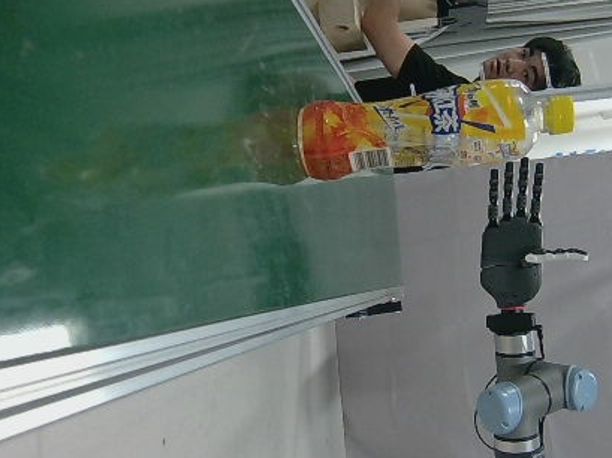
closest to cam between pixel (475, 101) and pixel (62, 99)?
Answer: pixel (62, 99)
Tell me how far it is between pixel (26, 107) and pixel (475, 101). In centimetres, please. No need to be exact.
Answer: 44
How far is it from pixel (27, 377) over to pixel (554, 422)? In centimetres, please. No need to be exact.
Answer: 154
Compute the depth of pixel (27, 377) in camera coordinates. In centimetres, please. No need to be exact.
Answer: 21
